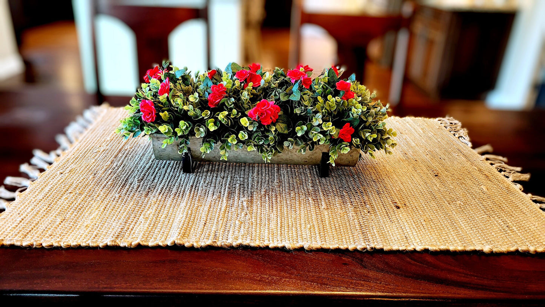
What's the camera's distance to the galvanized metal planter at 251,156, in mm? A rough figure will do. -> ~1016 mm
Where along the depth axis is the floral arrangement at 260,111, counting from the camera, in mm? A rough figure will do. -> ~887 mm
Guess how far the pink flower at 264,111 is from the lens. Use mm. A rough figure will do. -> ~889 mm
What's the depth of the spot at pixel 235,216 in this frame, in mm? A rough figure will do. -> ~866 mm
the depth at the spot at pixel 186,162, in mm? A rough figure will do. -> ~975 mm
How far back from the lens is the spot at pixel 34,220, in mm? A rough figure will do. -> ~838 mm
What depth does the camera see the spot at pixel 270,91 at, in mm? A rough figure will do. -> ~947 mm
